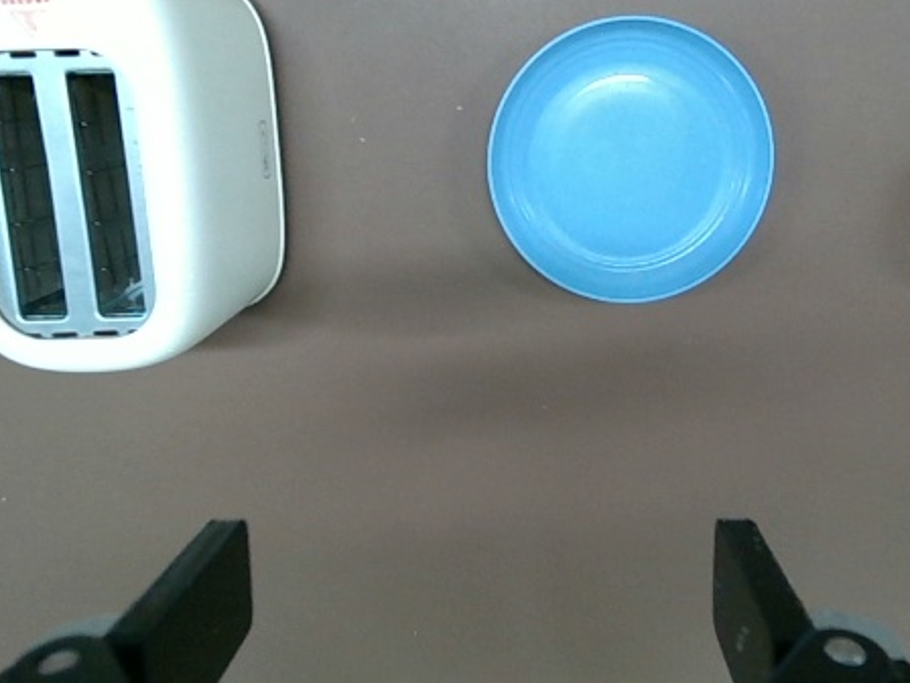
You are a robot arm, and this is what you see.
<question>How far must I translate sideways so my jaws align with the toaster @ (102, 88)?</question>
<answer>Left 22.3 cm.</answer>
<question>how far forward must the claw go to be level with the toaster</question>
<answer>Approximately 26.8 cm.</answer>
<question>up or down in the cam view to aim at the toaster</question>
<answer>Up.</answer>
